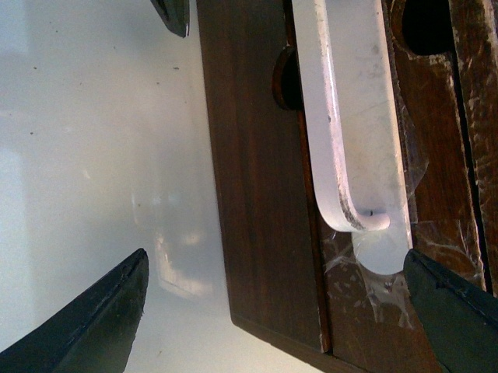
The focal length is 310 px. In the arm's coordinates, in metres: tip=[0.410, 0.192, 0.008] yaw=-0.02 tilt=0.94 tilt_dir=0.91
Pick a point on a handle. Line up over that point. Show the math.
Handle: at (341, 215)
Going straight down, the gripper lands at: (114, 249)
Offset right in the image ≈ 0.035 m
Offset up in the image ≈ 0.017 m
Image right, in the arm's axes = (cos(yaw), sin(yaw)) = (cos(-0.02), sin(-0.02)) = (1.000, -0.020)
Image up, in the arm's axes = (-sin(yaw), cos(yaw)) = (0.020, 1.000)
Move = offset right * image right + offset up * image up = 0.035 * (1.000, -0.020) + 0.017 * (0.020, 1.000) = (0.035, 0.016) m
Target = tip + move = (0.410, 0.192) + (0.035, 0.016) = (0.445, 0.208) m
Distance to move = sqrt(0.035^2 + 0.016^2) = 0.038 m
Lined up before moving (within 0.02 m)? 0.038 >= 0.02, so no
